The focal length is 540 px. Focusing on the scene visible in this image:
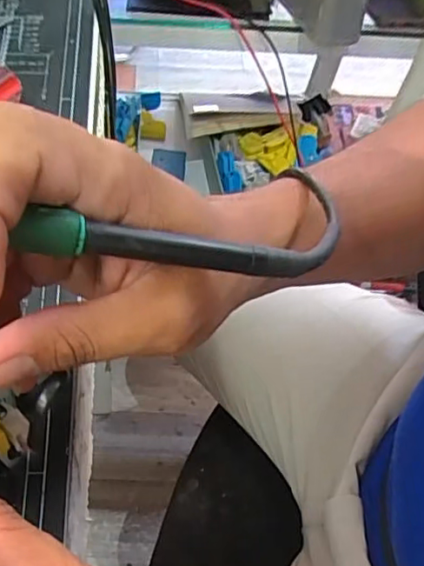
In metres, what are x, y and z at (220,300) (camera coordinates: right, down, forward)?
(0.002, 0.009, 0.208)

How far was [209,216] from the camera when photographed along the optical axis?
0.208 metres

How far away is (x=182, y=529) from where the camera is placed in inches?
19.11

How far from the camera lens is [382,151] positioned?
12.45 inches

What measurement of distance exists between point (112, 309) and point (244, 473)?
15.68 inches

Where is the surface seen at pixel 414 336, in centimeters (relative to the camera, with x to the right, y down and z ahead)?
(16.6, 5.2, 48.5)

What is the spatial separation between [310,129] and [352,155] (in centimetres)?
75.1

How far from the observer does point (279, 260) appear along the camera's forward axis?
7.91 inches

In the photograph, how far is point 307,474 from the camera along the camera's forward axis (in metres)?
0.463

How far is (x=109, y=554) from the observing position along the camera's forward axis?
0.899 metres

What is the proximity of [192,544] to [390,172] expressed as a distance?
0.360m

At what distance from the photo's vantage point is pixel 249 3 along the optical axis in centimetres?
85.4

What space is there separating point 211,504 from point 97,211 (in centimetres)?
40.9

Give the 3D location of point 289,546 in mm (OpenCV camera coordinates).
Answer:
(76, 251, 482)

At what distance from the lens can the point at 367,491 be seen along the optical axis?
356 millimetres

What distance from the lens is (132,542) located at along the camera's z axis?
92.2cm

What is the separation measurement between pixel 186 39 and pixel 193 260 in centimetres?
69.5
